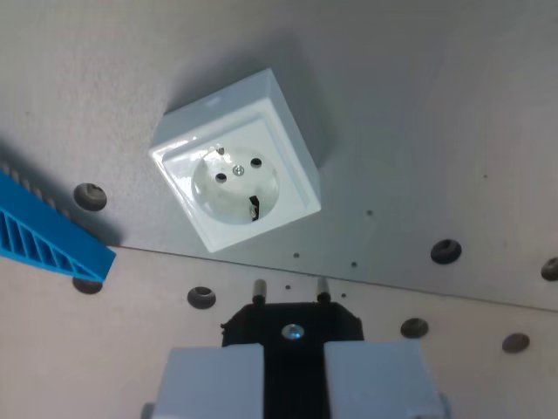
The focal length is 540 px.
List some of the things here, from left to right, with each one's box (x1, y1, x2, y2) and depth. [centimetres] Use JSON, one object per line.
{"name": "blue plastic part", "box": [0, 172, 116, 282], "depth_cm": 27.6}
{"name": "white power socket", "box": [149, 69, 321, 252], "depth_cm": 25.5}

